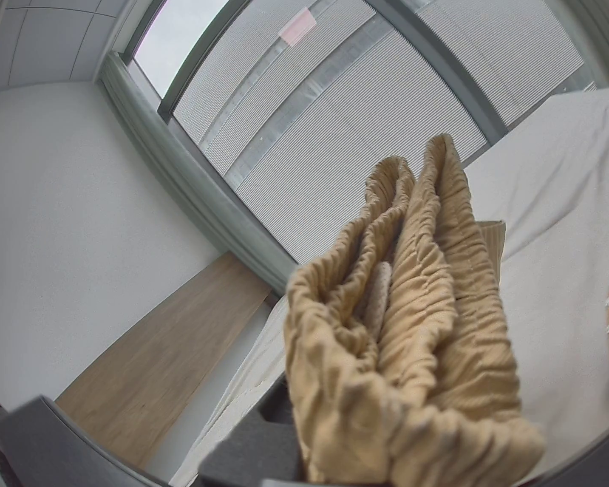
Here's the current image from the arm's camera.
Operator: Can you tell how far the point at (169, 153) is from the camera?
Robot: It's roughly 126.0 centimetres from the lens.
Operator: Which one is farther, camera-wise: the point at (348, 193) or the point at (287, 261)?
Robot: The point at (287, 261) is further away.
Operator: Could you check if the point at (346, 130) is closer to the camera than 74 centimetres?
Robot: no
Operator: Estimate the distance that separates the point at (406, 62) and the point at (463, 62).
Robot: Looks like 28.9 centimetres.
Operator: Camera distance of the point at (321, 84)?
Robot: Somewhere near 100.9 centimetres.
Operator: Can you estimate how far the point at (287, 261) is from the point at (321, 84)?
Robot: Close to 105.0 centimetres.
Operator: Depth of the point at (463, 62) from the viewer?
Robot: The point at (463, 62) sits about 62.5 centimetres away.
